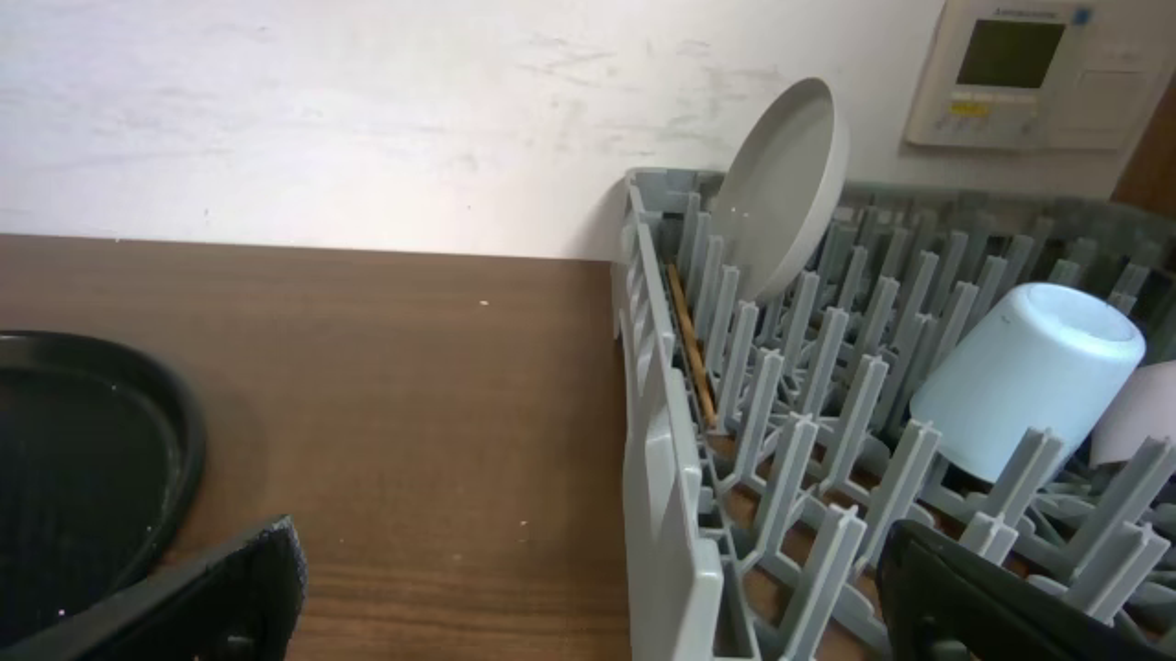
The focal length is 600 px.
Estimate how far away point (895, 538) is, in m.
0.090
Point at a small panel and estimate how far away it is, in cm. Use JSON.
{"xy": [1020, 72], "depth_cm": 52.7}
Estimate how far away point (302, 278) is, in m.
0.551
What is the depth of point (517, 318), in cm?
50.9
